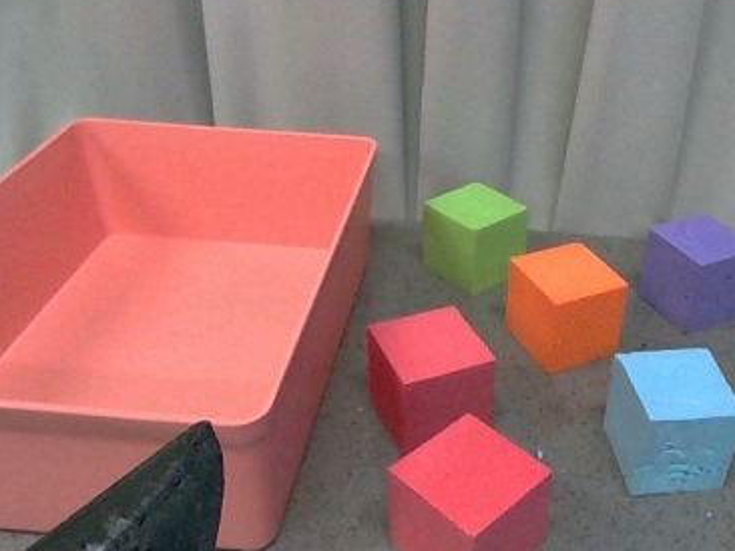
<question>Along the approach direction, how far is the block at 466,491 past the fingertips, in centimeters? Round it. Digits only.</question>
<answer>21</answer>
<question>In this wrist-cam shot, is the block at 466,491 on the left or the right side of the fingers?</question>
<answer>left</answer>
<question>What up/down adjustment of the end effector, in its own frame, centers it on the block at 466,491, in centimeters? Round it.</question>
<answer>down 20</answer>
